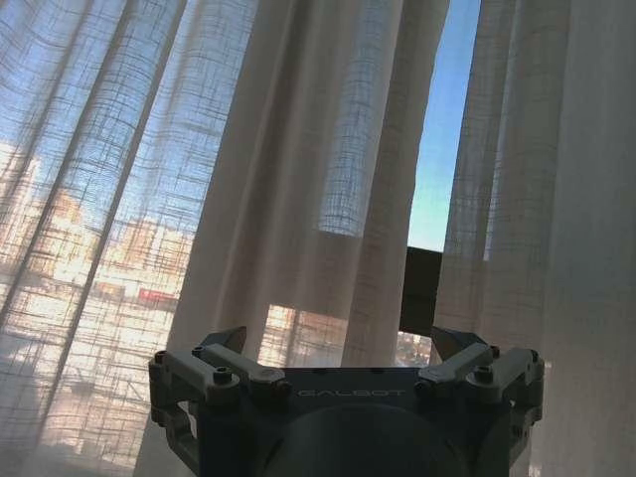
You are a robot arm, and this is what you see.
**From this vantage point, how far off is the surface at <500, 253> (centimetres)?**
238

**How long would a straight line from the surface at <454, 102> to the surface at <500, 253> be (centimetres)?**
118

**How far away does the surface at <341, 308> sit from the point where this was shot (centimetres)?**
260

